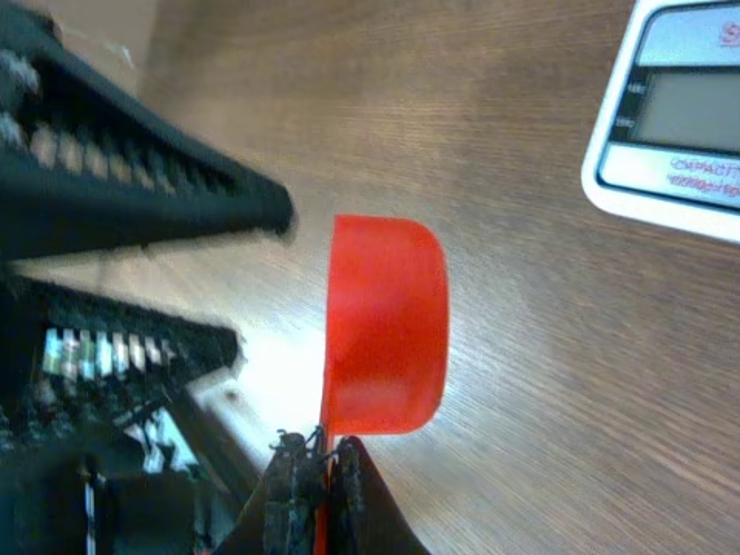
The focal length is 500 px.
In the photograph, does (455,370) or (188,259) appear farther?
(188,259)

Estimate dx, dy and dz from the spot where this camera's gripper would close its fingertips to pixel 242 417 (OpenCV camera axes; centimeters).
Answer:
(-8.7, 6.9, 27.2)

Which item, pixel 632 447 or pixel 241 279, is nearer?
pixel 632 447

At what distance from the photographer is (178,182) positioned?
0.115 meters

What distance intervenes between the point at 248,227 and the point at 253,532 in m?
0.067

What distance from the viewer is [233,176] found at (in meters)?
0.115

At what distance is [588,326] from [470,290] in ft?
0.178

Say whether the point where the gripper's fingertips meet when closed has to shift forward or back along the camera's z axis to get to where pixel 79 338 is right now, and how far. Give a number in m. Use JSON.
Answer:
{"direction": "forward", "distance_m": 0.049}

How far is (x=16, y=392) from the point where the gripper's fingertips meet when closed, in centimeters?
9.1

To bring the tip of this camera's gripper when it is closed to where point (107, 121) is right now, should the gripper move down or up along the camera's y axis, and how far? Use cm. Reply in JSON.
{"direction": "up", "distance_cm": 7.0}

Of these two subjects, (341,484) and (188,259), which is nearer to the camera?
(341,484)

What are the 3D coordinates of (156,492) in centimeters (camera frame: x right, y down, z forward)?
(-13.5, 13.6, 30.5)

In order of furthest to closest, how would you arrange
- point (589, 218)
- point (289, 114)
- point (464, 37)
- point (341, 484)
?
point (289, 114), point (464, 37), point (589, 218), point (341, 484)

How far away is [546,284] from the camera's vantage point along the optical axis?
20.1cm

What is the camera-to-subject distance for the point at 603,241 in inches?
7.37

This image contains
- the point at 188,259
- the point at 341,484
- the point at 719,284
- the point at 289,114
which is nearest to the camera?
the point at 341,484

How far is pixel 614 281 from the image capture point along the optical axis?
0.598 feet

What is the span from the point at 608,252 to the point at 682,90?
0.056 meters

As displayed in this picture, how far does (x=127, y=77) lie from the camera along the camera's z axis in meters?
0.723

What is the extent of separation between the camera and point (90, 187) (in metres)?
0.085

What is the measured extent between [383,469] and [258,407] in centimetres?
13.2

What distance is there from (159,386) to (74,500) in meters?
0.183

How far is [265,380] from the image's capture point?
34.8 cm

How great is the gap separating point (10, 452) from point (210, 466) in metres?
0.239

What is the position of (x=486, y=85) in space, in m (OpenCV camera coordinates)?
(0.054, -0.090, 0.238)

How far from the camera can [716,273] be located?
160 millimetres

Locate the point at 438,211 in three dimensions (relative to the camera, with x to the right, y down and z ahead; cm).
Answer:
(3.3, -3.2, 24.9)
